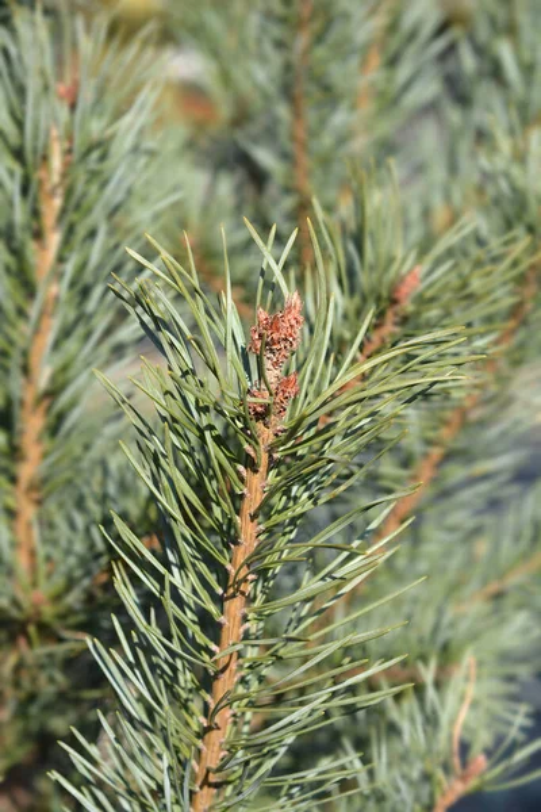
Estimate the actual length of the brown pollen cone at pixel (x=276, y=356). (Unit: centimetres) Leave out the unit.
2.2
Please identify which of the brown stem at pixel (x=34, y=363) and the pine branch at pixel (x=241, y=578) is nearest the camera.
pine branch
